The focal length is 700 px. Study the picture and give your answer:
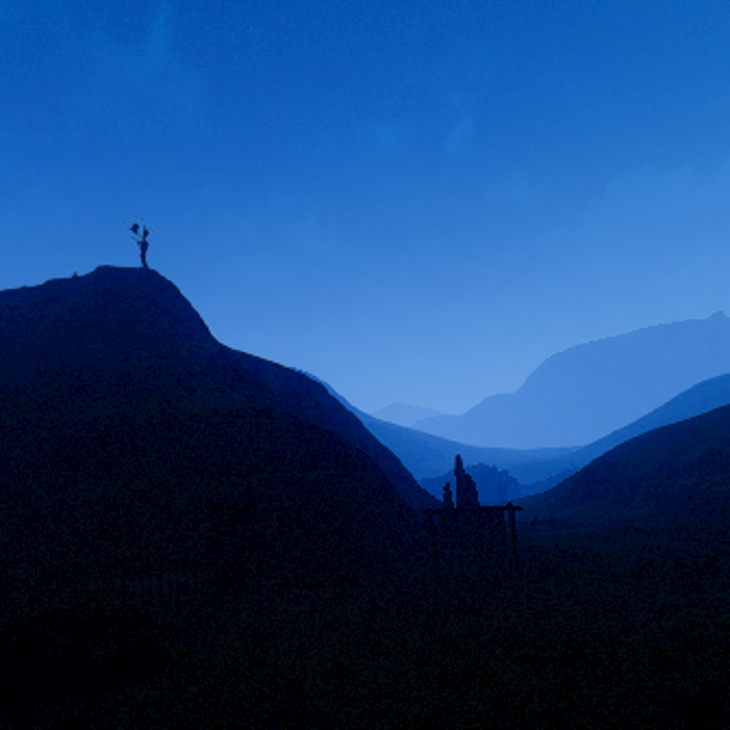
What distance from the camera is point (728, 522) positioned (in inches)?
1258

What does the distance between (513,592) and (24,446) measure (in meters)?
19.6

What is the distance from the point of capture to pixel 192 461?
2629 cm

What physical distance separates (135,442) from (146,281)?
85.0 feet

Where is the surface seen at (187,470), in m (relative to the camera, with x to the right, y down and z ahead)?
(-6.85, 4.07, 25.93)

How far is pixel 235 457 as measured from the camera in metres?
27.1

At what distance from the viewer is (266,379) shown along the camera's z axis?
142ft

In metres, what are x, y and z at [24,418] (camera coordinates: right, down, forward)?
(-15.37, 2.34, 29.38)

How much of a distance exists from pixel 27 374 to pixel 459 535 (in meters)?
26.1

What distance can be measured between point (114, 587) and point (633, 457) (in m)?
46.0

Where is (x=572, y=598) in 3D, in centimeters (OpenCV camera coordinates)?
(490, 568, 1736)

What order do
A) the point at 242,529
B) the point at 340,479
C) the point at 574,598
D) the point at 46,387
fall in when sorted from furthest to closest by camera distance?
1. the point at 46,387
2. the point at 340,479
3. the point at 242,529
4. the point at 574,598

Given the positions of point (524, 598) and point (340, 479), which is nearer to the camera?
point (524, 598)

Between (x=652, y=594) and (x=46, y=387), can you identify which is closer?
(x=652, y=594)

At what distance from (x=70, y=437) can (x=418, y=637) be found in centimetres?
1939

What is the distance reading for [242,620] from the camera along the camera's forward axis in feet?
53.0

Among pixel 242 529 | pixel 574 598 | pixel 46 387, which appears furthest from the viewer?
pixel 46 387

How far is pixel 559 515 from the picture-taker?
48528mm

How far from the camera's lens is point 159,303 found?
160 feet

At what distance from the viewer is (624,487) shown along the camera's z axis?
49406mm

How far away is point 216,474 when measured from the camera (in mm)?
25767

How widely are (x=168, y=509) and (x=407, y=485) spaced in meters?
27.8
